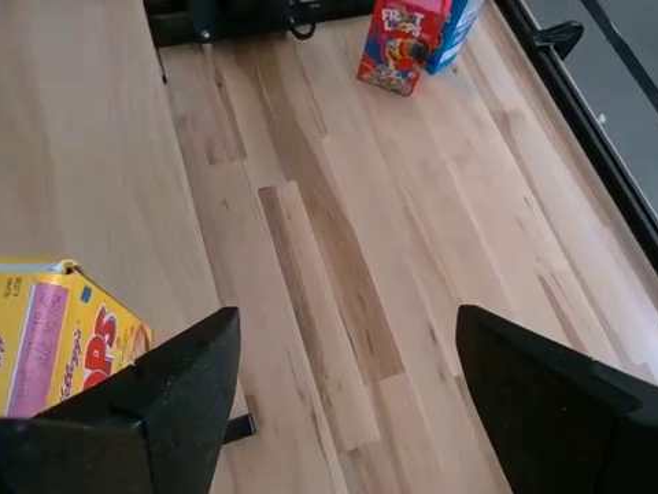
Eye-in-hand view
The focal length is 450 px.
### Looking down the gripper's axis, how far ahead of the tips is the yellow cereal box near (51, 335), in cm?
4.4 cm

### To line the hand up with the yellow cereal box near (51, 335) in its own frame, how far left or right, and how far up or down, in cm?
Left by 10.6 cm, down by 3.0 cm

